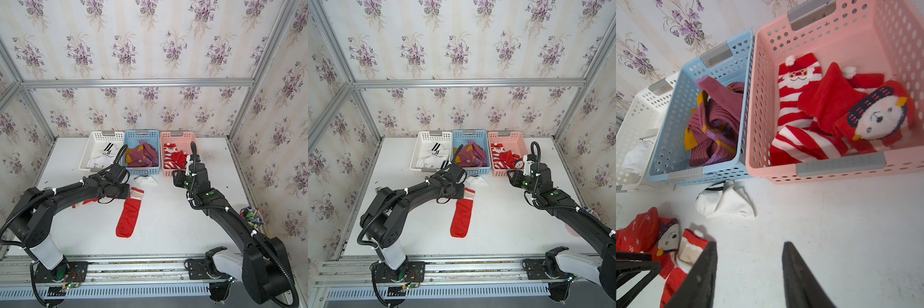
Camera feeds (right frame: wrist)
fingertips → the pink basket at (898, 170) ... 8.0 inches
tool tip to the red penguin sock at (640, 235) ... 13.4 inches
